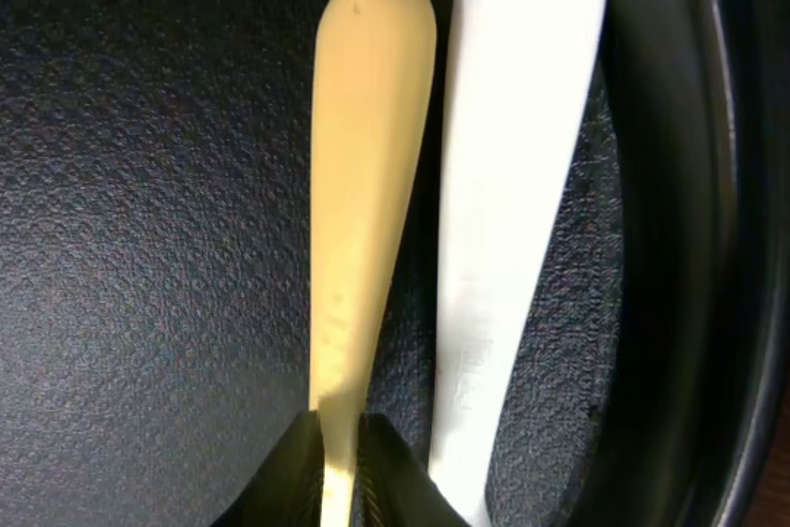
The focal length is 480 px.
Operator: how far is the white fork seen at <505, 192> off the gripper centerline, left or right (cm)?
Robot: 2.8 right
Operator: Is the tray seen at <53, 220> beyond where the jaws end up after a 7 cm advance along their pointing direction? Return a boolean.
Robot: false
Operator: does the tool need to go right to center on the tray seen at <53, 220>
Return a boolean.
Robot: false
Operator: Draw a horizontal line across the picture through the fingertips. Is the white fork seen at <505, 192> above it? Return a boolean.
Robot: true
